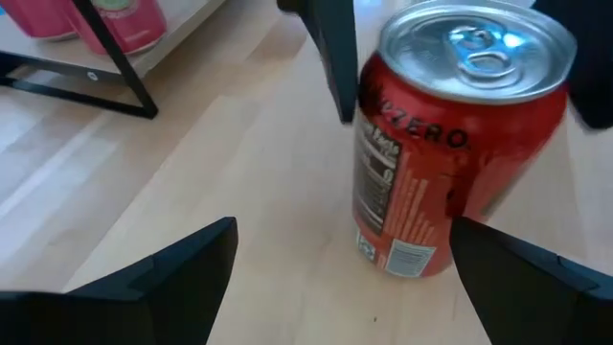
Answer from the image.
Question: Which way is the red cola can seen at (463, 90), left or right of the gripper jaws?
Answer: right

